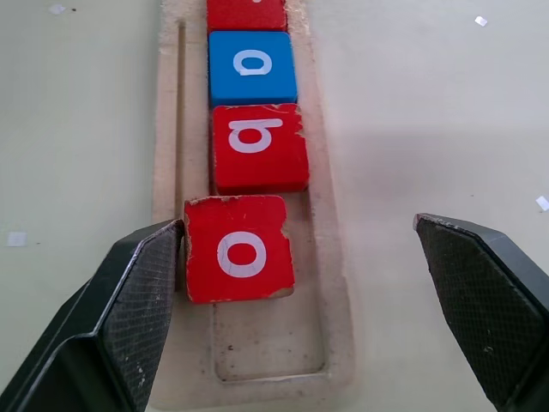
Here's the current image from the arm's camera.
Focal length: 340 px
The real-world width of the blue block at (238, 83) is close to 0.031m.
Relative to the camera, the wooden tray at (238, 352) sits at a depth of 0.096m.
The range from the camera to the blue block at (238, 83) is 0.123m.
